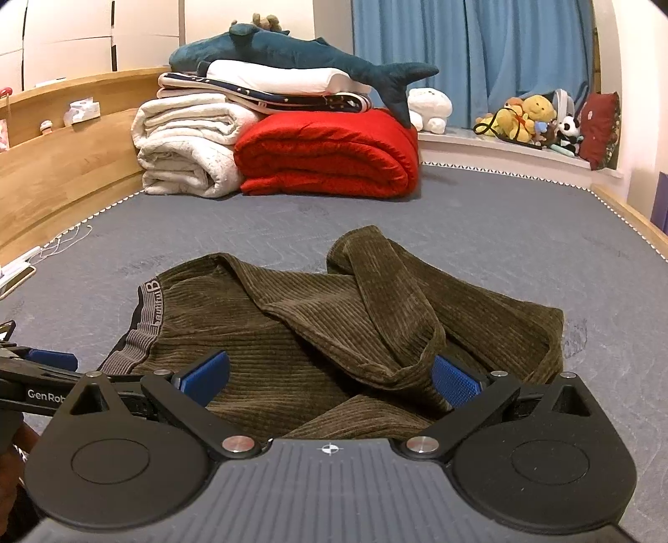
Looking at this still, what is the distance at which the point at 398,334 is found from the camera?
31.4cm

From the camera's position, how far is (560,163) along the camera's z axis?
102.3 cm

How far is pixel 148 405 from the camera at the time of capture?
0.07m

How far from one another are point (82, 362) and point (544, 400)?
53.8cm

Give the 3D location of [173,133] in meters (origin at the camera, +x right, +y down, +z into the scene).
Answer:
(-0.598, -0.560, 0.987)

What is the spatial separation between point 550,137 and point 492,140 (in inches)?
14.45

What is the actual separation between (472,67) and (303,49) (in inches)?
46.58

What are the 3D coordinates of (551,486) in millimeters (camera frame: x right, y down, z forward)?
(40, 37, 36)

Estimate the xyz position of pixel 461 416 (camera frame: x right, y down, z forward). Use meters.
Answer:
(0.032, 0.033, 0.066)

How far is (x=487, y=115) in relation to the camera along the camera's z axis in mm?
1368

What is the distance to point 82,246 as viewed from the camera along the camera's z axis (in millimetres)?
762

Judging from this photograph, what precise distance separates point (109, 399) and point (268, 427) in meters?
0.24

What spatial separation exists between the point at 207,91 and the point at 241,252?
767mm

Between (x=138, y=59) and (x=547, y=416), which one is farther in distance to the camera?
(x=138, y=59)

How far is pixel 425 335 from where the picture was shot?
0.911ft

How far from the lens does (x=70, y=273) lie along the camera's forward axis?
616mm

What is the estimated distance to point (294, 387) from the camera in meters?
0.32

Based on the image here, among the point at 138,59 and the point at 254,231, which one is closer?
the point at 254,231

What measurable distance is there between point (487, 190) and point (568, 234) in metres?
0.37

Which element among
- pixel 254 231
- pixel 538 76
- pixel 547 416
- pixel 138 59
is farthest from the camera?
pixel 538 76

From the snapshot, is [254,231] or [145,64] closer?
[254,231]

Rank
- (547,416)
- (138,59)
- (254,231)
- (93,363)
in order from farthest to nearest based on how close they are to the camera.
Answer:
1. (138,59)
2. (254,231)
3. (93,363)
4. (547,416)

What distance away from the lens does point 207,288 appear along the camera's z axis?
47.6 centimetres
